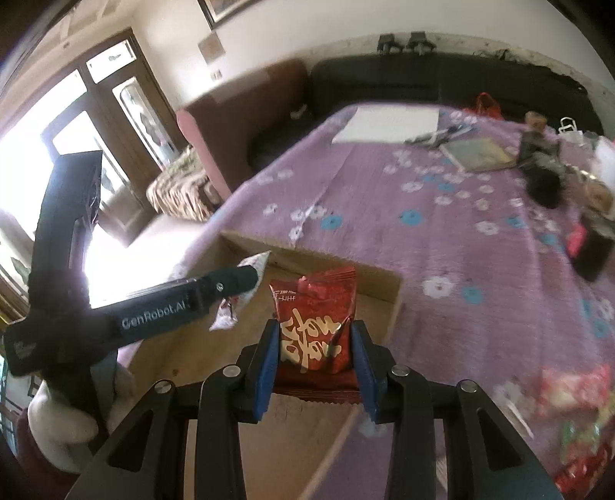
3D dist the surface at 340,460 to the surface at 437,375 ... 9.2 centimetres
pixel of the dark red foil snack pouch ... 313,327
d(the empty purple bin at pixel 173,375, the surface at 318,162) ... Not visible
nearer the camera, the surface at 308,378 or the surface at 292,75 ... The surface at 308,378
